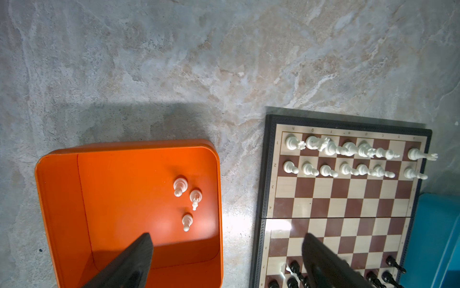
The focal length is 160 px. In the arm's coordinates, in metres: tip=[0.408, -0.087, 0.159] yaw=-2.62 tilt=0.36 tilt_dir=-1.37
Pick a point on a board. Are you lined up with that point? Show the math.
Board: at (357, 212)
Going straight down, the gripper lands at: (213, 171)
Error right in the image ~ 0.239 m
Error up in the image ~ -0.073 m
Image right, in the arm's axes = (cos(yaw), sin(yaw)) = (cos(-2.62), sin(-2.62)) = (-0.867, -0.498)
Image up, in the arm's axes = (-sin(yaw), cos(yaw)) = (0.498, -0.867)
Move = error right * image right + error up * image up = 0.239 * (-0.867, -0.498) + (-0.073) * (0.498, -0.867) = (-0.244, -0.056) m
Target = tip + move = (0.408, -0.087) + (-0.244, -0.056) = (0.164, -0.143) m
Length of the move = sqrt((-0.244)**2 + (-0.056)**2) = 0.250 m
Lined up (within 0.02 m)? 0.250 >= 0.02, so no
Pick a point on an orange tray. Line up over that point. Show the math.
Orange tray: at (104, 185)
Going straight down, the gripper lands at: (213, 171)
Error right in the image ~ -0.150 m
Error up in the image ~ -0.012 m
Image right, in the arm's axes = (cos(yaw), sin(yaw)) = (cos(-2.62), sin(-2.62)) = (-0.867, -0.498)
Image up, in the arm's axes = (-sin(yaw), cos(yaw)) = (0.498, -0.867)
Move = error right * image right + error up * image up = -0.150 * (-0.867, -0.498) + (-0.012) * (0.498, -0.867) = (0.124, 0.085) m
Target = tip + move = (0.408, -0.087) + (0.124, 0.085) = (0.532, -0.002) m
Length of the move = sqrt(0.124**2 + 0.085**2) = 0.150 m
Lined up before moving (within 0.02 m)? 0.150 >= 0.02, so no
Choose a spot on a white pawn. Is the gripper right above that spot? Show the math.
White pawn: at (414, 154)
Going straight down, the gripper lands at: (213, 171)
Error right in the image ~ 0.325 m
Error up in the image ~ 0.018 m
Image right, in the arm's axes = (cos(yaw), sin(yaw)) = (cos(-2.62), sin(-2.62)) = (-0.867, -0.498)
Image up, in the arm's axes = (-sin(yaw), cos(yaw)) = (0.498, -0.867)
Move = error right * image right + error up * image up = 0.325 * (-0.867, -0.498) + 0.018 * (0.498, -0.867) = (-0.273, -0.177) m
Target = tip + move = (0.408, -0.087) + (-0.273, -0.177) = (0.135, -0.264) m
Length of the move = sqrt((-0.273)**2 + (-0.177)**2) = 0.325 m
Lined up (within 0.02 m)? 0.325 >= 0.02, so no
